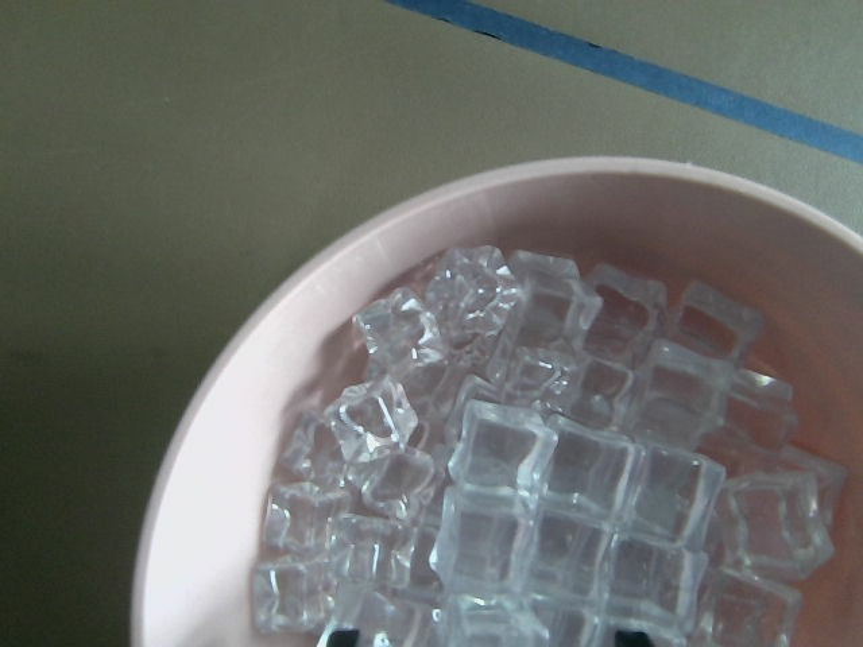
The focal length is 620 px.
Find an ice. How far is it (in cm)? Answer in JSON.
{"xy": [711, 324], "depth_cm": 18.4}
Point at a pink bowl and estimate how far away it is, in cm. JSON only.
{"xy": [669, 221], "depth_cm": 15.4}
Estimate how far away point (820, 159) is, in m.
0.23
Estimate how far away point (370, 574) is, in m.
0.18
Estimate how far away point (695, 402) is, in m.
0.18
